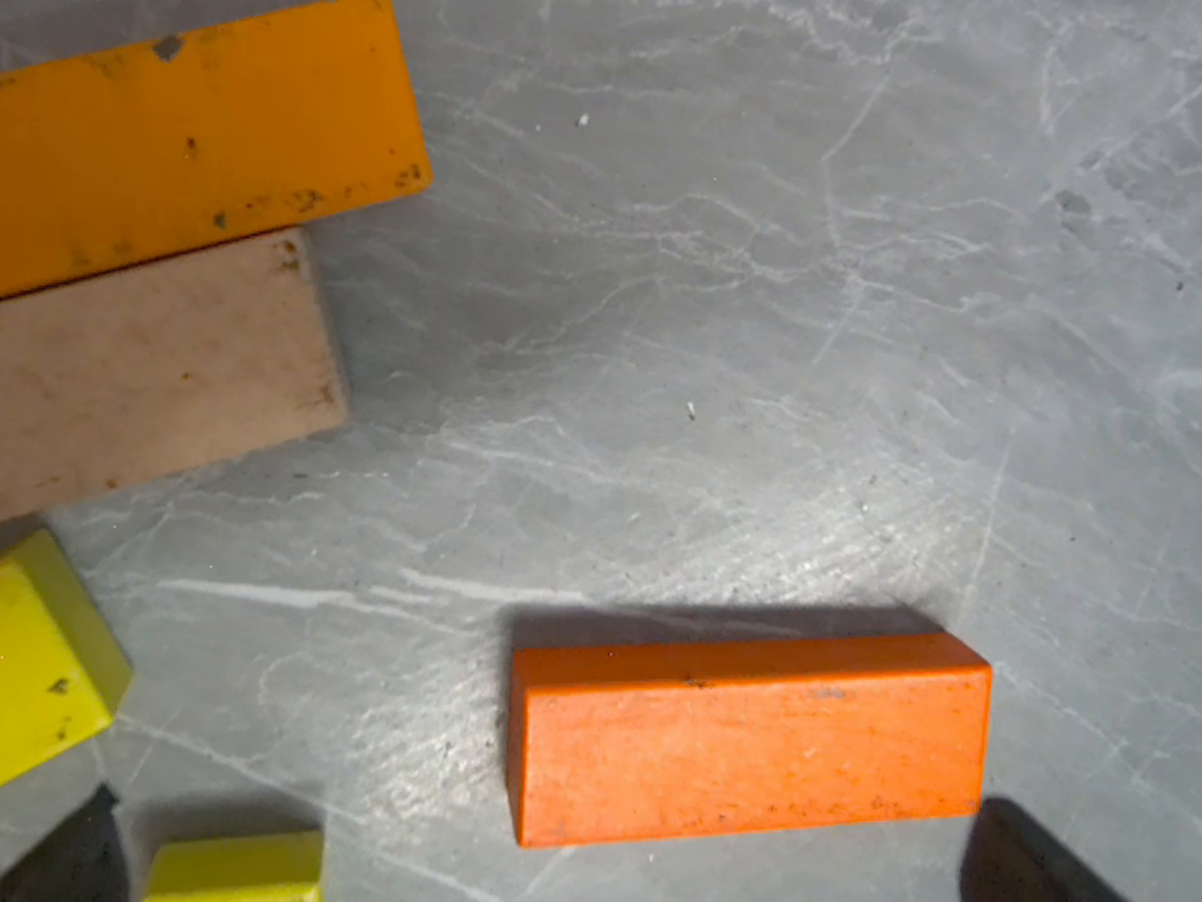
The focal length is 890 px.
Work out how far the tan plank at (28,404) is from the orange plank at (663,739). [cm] Straight line: 11.3 centimetres.
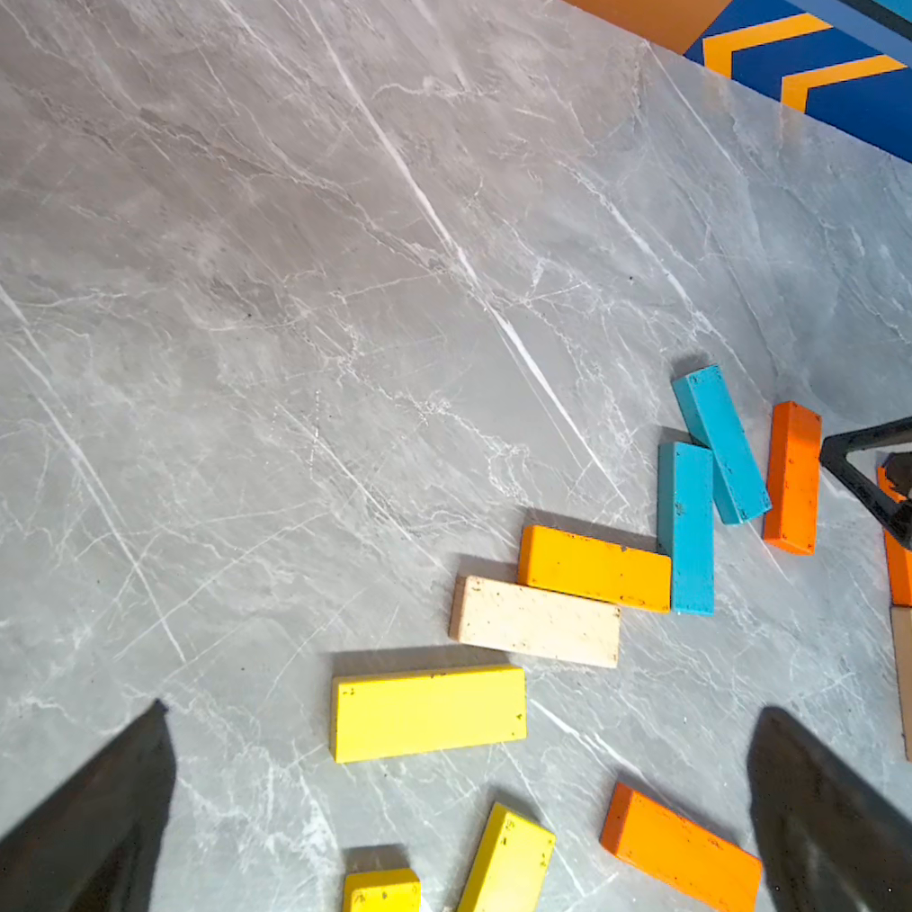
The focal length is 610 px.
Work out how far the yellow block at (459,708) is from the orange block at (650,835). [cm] Straight line: 11.7 centimetres.
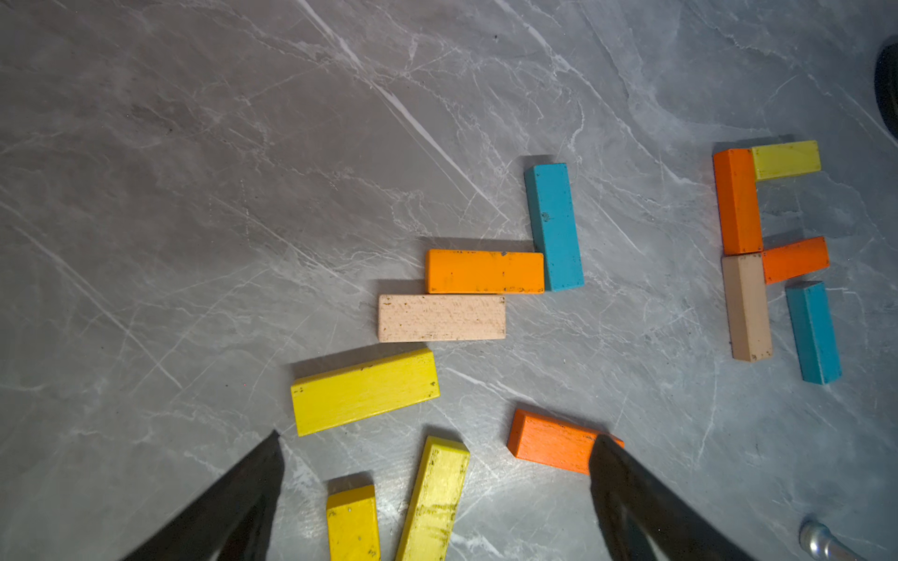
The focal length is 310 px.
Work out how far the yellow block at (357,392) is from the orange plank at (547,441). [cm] Straight line: 13.8 centimetres.
